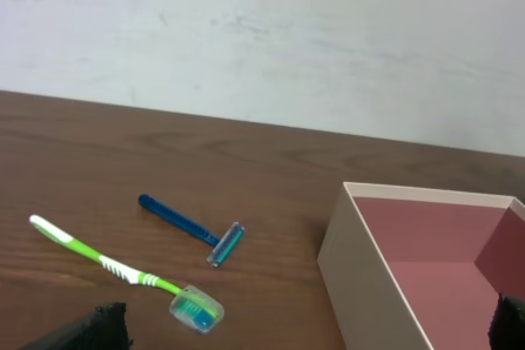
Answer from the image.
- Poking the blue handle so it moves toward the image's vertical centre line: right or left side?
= left
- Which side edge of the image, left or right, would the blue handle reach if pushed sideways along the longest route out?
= right
